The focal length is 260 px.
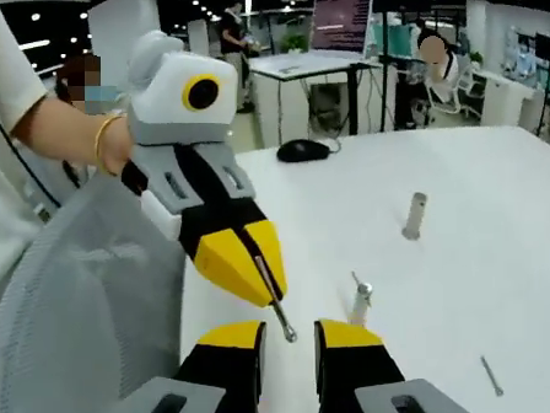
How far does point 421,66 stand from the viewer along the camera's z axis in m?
1.748

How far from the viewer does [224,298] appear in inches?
11.08

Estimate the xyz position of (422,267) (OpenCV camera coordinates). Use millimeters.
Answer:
(181, 75, 277)

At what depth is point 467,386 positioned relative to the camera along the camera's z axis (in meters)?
0.148

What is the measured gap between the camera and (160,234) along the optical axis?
33.2 centimetres

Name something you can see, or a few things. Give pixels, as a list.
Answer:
- cotter pin [275, 301]

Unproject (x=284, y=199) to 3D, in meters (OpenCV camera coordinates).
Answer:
(0.015, -0.011, 0.425)

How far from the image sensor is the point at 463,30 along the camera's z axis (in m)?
3.466

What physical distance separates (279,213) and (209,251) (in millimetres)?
273

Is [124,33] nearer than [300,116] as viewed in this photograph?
No

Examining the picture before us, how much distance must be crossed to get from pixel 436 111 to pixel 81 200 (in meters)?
2.518

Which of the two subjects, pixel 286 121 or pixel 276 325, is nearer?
pixel 276 325

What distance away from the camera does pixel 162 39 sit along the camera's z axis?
14.2 cm

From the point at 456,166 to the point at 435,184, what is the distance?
11.5 centimetres

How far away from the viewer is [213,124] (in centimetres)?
18.2

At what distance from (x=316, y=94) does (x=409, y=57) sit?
1.099 metres

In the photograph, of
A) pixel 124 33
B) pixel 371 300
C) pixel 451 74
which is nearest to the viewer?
pixel 371 300

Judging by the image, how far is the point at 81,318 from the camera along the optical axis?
0.181 m
